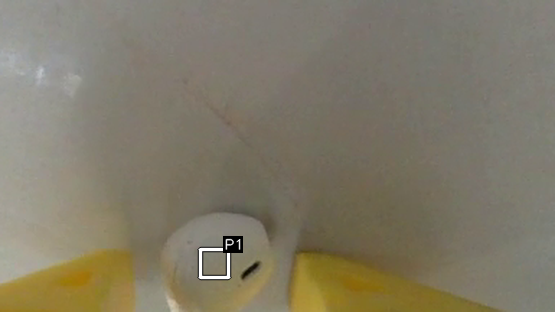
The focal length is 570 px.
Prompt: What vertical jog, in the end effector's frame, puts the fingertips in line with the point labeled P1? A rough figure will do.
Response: Up 1 cm.

